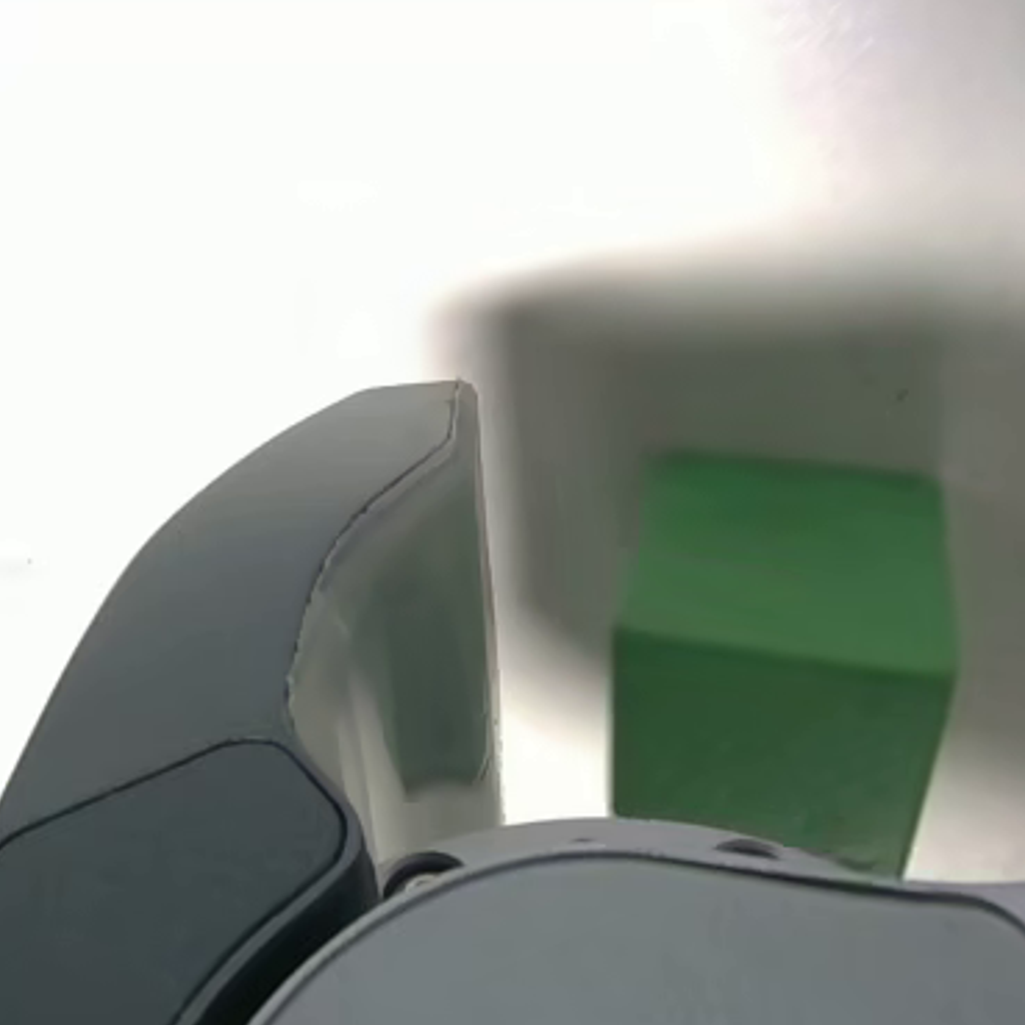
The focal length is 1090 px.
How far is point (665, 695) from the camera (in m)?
0.14
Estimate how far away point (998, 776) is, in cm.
18.0
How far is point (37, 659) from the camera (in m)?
0.24
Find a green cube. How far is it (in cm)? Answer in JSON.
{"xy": [787, 651], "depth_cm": 12.8}
